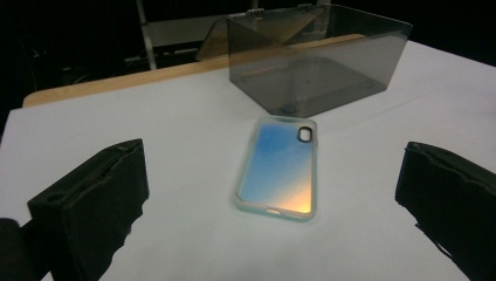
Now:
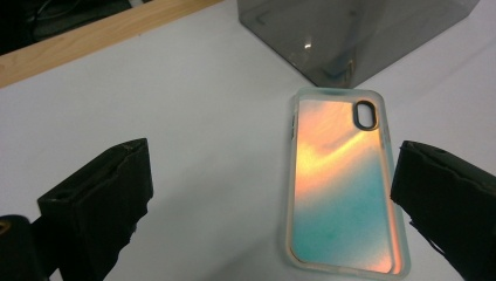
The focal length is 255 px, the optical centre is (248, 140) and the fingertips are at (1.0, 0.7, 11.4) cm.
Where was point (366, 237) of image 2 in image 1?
[291, 193]
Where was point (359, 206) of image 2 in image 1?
[290, 178]
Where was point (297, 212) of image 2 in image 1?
[246, 176]
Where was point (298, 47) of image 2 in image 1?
[267, 96]
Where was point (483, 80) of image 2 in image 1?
[391, 123]
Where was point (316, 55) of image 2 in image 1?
[278, 100]
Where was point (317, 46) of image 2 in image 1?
[280, 95]
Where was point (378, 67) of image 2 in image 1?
[317, 108]
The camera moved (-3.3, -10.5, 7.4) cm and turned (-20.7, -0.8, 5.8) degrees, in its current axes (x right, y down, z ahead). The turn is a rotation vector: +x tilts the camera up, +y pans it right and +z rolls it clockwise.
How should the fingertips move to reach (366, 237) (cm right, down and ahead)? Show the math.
Match in image 1: (291, 193)
Lens distortion: small
Corrected for the turn = (291, 193) rotated by (20.7, 0.8, -5.8) degrees = (295, 95)
Shift in y = 95 - 237 = -142 px
Pixels from centre = 95 - 140 = -45 px
Depth = (focal length × move down - pixels from centre × move ahead) / shift = (255 × (-10.5) - (-45) × 7.4) / (-142) = (-2677.5 - (-333)) / (-142) = -2344.5 / (-142) = 16.5 cm
Right of the camera ≈ 7.8 cm
Down from the camera ≈ 6.3 cm
From the fingertips = (right, down, depth) - fingertips = (7.8, 6.3, 16.5) - (1.0, 0.7, 11.4) = (6.8, 5.6, 5.1) cm
Between the fingers? no
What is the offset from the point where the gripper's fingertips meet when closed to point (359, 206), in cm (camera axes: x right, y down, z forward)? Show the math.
Match in image 1: (290, 178)
Lens distortion: small
Corrected for the turn = (290, 178) rotated by (20.7, 0.8, -5.8) degrees = (293, 80)
Shift in y = 80 - 206 = -126 px
Pixels from centre = 80 - 140 = -60 px
Depth = (focal length × move down - pixels from centre × move ahead) / shift = (255 × (-10.5) - (-60) × 7.4) / (-126) = (-2677.5 - (-444)) / (-126) = -2233.5 / (-126) = 17.7 cm
Right of the camera ≈ 7.9 cm
Down from the camera ≈ 4.6 cm
From the fingertips = (right, down, depth) - fingertips = (7.9, 4.6, 17.7) - (1.0, 0.7, 11.4) = (6.9, 3.9, 6.3) cm
Between the fingers? no
